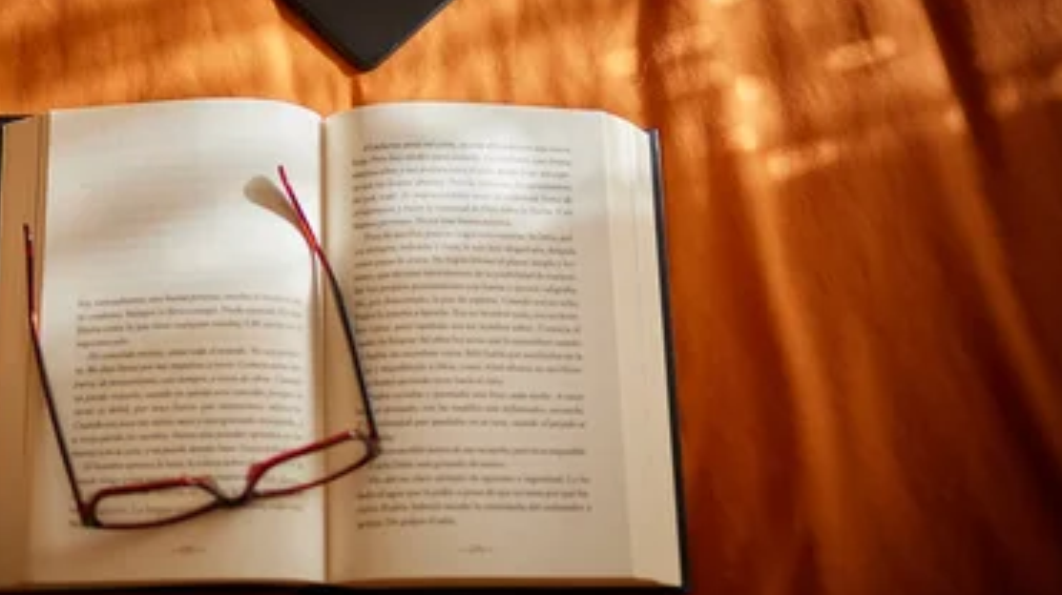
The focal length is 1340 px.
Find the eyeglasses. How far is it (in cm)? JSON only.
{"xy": [204, 487], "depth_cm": 57.6}
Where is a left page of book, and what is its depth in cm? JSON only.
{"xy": [158, 336], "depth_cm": 60.1}
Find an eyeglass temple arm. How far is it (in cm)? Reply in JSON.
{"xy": [47, 381], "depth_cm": 59.8}
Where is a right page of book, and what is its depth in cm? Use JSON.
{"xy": [496, 350], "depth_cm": 60.5}
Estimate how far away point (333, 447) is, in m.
0.59
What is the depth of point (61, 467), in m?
0.59
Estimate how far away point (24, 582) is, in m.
0.58
